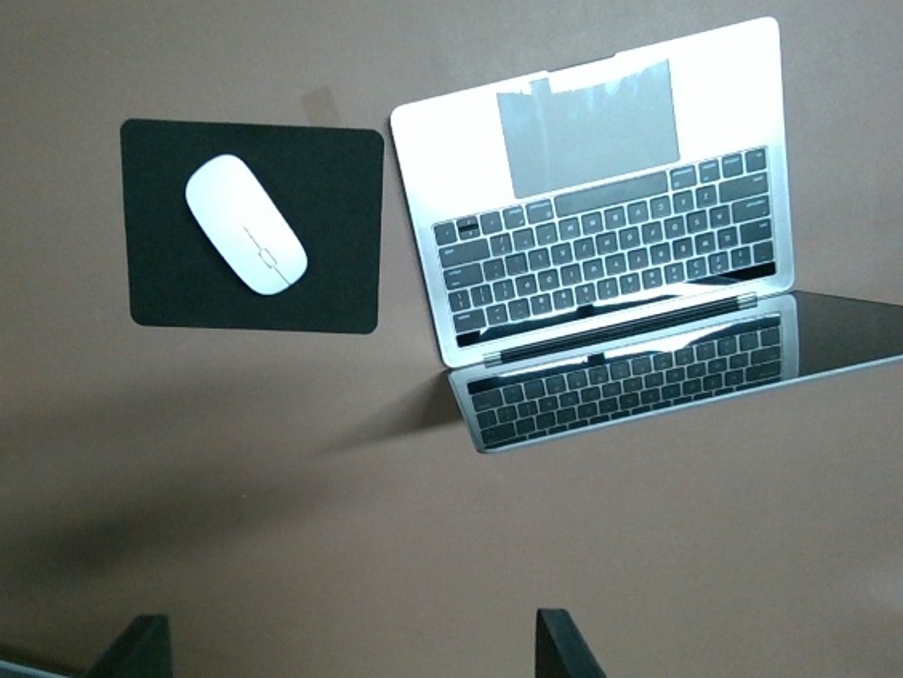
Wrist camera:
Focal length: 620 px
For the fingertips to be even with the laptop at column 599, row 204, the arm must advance 0.347 m.
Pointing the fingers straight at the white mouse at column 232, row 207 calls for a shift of 0.116 m to the left and 0.176 m up.
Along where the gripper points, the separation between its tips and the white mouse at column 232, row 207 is 0.332 m.
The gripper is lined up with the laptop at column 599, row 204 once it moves 0.172 m to the right and 0.182 m up.
